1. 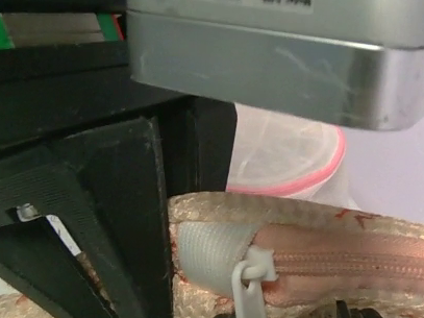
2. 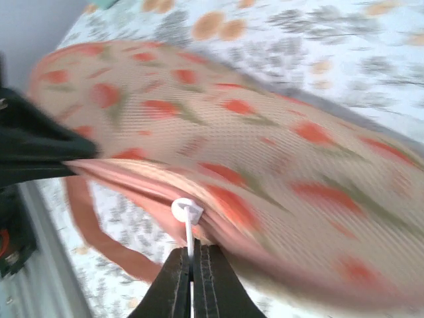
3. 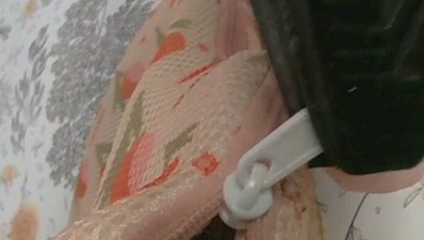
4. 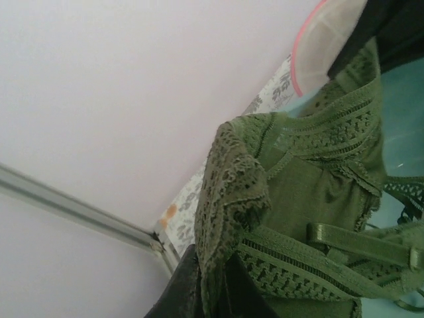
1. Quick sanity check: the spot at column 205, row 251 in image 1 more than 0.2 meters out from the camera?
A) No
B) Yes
A)
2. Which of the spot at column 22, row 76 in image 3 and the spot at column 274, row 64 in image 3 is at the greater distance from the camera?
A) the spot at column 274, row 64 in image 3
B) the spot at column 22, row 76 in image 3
B)
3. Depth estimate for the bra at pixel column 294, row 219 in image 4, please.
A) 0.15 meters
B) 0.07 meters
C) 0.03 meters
A)
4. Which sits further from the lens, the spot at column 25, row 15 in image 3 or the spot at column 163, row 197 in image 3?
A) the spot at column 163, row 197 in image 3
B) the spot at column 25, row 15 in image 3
B)
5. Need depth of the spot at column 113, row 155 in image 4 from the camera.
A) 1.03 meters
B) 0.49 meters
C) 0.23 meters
B)
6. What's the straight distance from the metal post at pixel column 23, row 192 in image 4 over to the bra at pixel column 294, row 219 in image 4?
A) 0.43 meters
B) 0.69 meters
A)
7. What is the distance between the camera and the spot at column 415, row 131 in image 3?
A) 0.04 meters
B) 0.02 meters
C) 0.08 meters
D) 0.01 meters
C)
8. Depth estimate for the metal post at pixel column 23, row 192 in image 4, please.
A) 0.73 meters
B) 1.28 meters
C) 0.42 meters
C)
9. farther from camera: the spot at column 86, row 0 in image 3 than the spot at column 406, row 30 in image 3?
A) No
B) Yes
B)
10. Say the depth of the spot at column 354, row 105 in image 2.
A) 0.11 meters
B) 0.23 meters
B)
